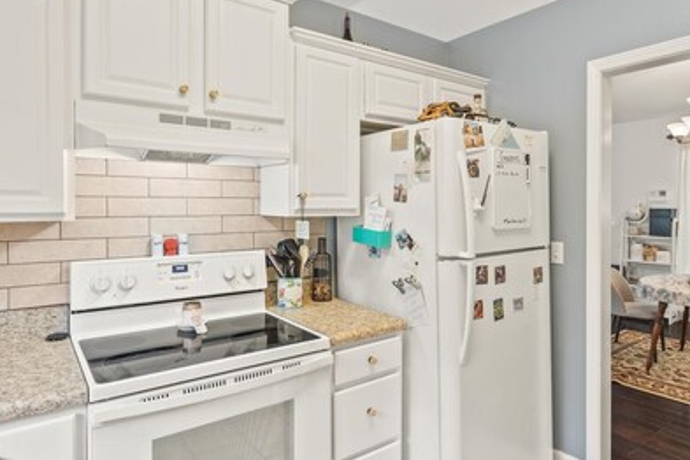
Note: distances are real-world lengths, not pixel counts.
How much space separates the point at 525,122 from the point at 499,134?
27.9 inches

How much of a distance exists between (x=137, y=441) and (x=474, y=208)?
1426mm

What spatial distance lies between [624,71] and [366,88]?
1.27 meters

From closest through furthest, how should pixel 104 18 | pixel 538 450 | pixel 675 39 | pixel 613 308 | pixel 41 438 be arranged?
pixel 41 438
pixel 104 18
pixel 675 39
pixel 538 450
pixel 613 308

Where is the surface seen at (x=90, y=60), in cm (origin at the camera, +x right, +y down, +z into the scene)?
(-84, -57, 159)

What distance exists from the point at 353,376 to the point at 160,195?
44.4 inches

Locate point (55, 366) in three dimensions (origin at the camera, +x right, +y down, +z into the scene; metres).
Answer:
(-0.89, 0.42, 1.52)

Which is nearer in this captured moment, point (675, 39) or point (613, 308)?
point (675, 39)

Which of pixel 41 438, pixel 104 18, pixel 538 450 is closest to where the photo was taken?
pixel 41 438

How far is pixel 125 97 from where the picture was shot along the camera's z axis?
1.64 metres

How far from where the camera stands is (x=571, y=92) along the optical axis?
7.68 ft

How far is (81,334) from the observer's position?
5.91 feet

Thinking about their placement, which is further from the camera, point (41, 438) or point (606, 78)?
point (606, 78)

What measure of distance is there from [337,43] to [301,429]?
169 centimetres

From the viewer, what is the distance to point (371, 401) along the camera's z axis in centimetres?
194

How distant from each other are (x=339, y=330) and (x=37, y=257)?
117 centimetres

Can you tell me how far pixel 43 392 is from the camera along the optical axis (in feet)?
4.31

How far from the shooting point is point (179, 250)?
2.04m

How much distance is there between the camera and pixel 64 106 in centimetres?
158

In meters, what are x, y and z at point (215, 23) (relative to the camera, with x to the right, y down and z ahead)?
(-0.49, -0.80, 1.79)

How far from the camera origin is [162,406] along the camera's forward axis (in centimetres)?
140

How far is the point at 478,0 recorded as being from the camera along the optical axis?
2.45m
